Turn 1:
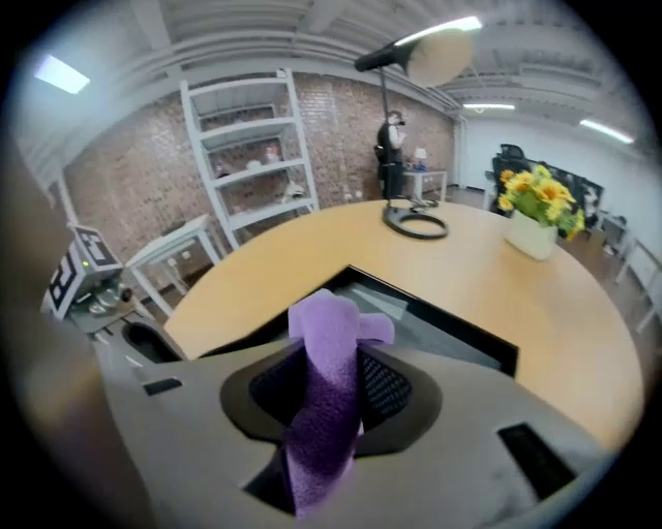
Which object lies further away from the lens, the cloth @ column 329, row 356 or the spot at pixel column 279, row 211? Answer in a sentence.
The spot at pixel column 279, row 211 is the farther one.
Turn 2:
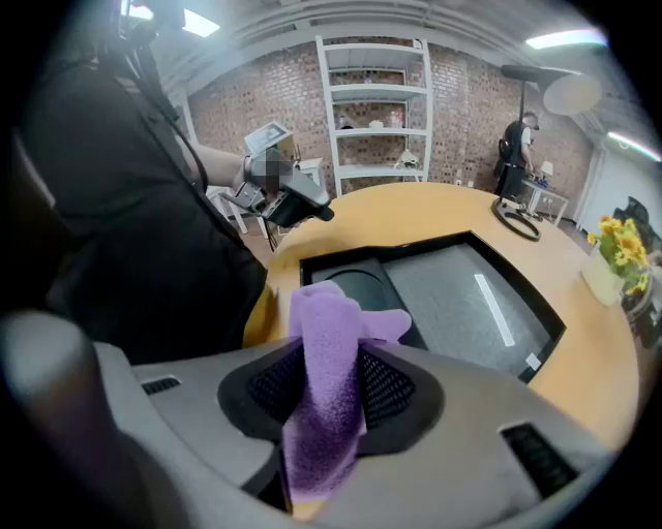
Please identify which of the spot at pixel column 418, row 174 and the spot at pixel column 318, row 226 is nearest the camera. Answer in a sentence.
The spot at pixel column 318, row 226 is nearer the lens.
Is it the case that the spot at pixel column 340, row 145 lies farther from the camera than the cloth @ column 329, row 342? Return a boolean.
True
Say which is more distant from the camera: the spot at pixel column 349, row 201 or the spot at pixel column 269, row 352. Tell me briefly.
Farther: the spot at pixel column 349, row 201
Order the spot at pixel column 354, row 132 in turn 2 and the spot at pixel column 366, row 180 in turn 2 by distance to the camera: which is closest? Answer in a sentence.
The spot at pixel column 354, row 132 in turn 2 is in front.
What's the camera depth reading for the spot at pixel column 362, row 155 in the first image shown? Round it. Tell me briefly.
Close to 235cm.
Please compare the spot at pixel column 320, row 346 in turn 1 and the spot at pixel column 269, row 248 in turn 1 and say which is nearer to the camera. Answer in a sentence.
The spot at pixel column 320, row 346 in turn 1 sits closer.
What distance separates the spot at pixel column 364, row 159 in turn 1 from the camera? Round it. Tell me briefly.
Close to 240cm.
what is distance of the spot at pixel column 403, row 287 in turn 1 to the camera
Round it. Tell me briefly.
21cm, roughly.
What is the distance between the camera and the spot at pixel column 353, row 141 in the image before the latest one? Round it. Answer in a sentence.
The spot at pixel column 353, row 141 in the image before the latest one sits about 217cm away.
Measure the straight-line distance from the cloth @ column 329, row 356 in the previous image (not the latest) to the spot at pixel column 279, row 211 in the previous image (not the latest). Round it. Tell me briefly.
Best guess: 165cm.
